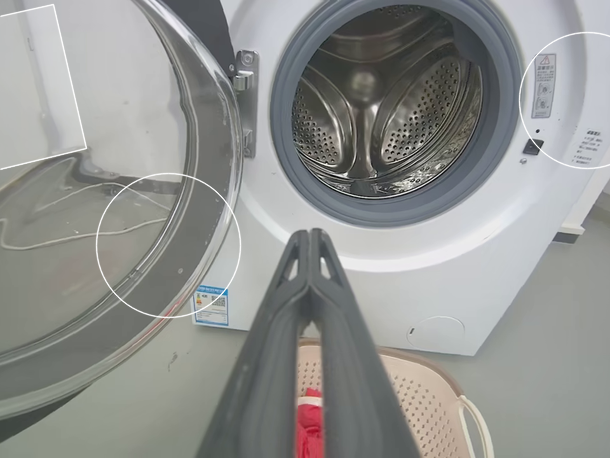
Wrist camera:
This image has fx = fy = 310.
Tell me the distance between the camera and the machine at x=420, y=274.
approx. 55.2 cm
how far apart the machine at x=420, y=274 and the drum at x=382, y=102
approx. 44.1 cm
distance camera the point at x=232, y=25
approx. 36.9 cm
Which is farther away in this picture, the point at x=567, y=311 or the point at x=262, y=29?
the point at x=567, y=311
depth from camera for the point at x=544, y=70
approx. 37.7 cm
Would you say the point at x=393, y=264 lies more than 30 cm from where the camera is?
yes
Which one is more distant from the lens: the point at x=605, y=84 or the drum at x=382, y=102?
the drum at x=382, y=102
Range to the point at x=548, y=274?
approx. 99.0 cm
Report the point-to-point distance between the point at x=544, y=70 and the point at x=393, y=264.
approx. 35.4 cm
